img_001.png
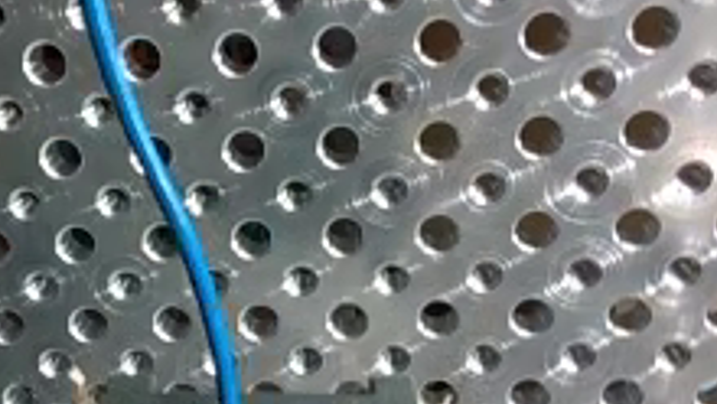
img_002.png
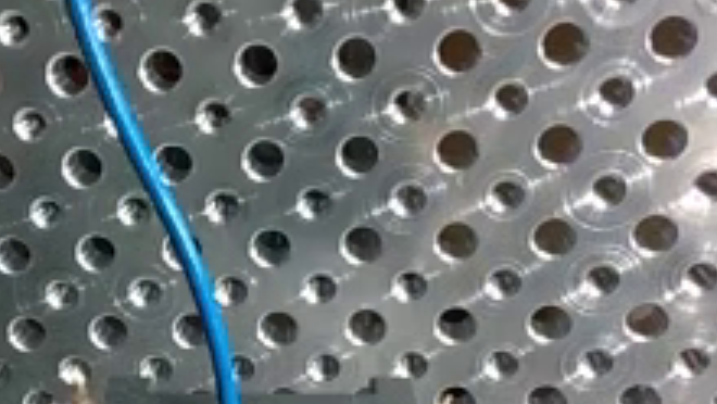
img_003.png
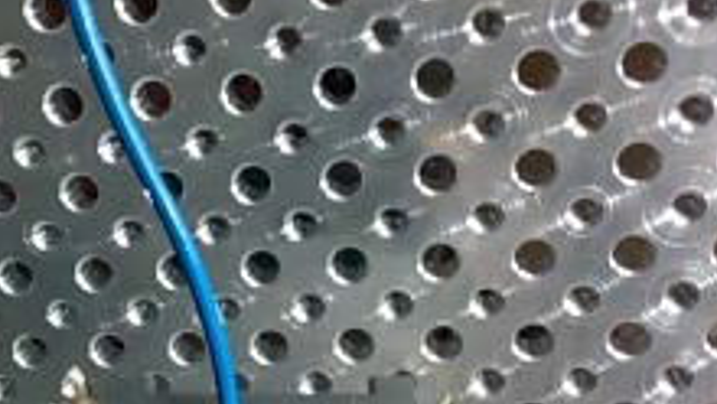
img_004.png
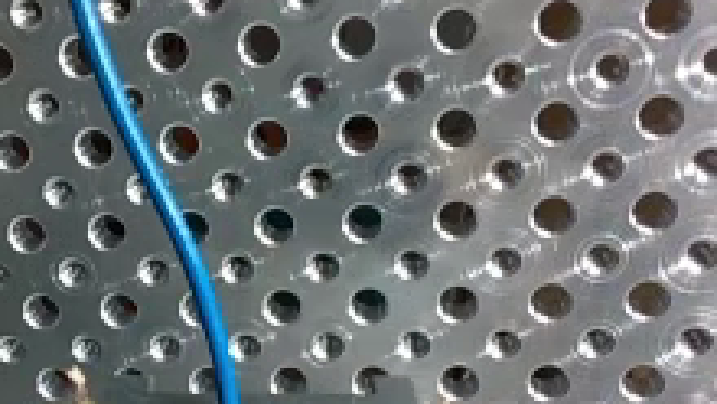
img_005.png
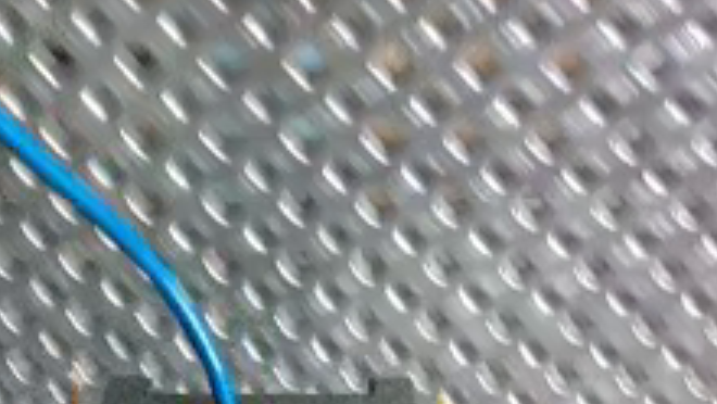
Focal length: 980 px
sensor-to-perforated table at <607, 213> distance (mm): 264
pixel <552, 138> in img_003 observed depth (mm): 211
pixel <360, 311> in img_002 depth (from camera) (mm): 222
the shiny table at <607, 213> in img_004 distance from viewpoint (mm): 217
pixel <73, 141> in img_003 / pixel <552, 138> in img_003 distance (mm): 103
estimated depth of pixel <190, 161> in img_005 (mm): 249
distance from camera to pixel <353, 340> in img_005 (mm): 283
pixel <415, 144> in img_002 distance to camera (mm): 209
